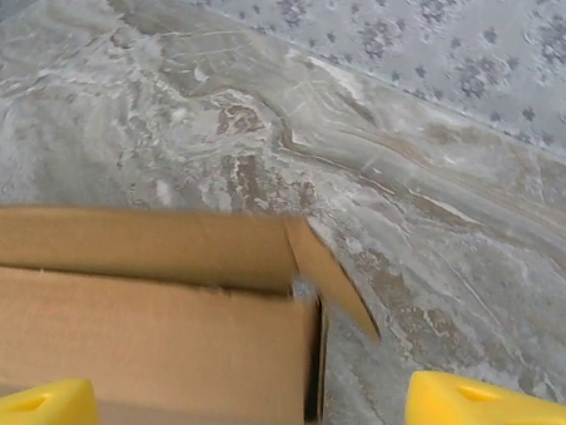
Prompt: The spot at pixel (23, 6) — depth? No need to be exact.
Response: Around 30 in.

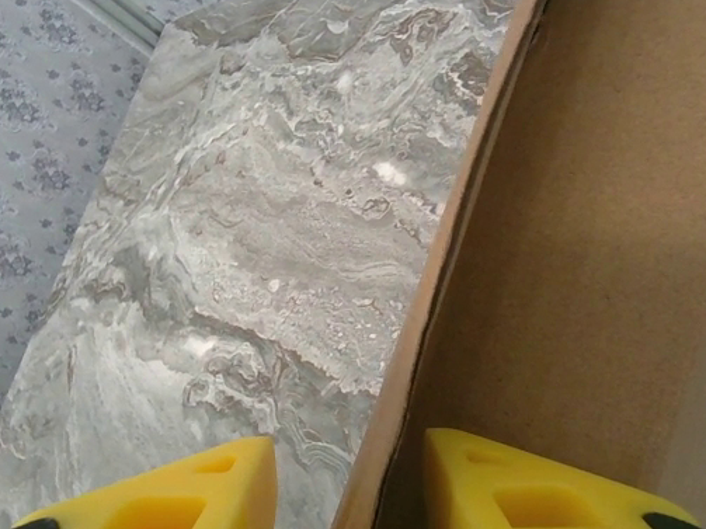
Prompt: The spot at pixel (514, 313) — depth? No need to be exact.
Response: Around 4 in.

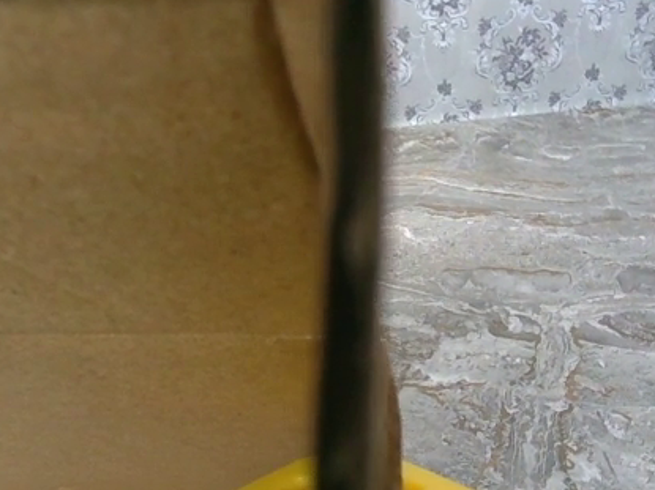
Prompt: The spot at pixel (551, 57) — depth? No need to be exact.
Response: Around 19 in.

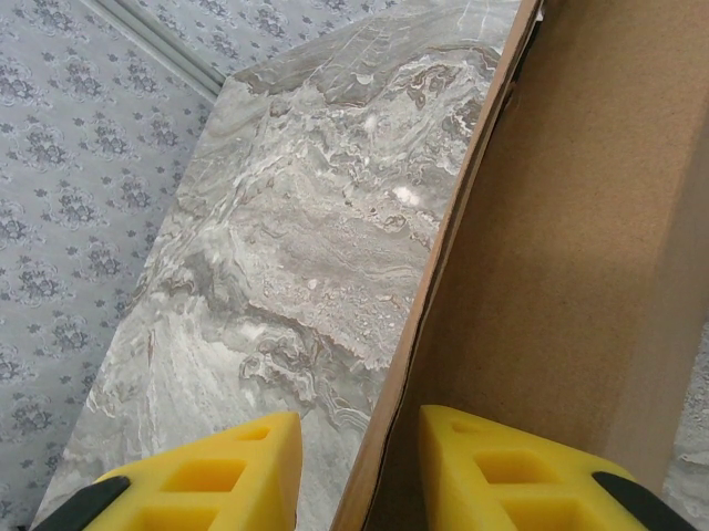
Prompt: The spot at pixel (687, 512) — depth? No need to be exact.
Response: Around 7 in.

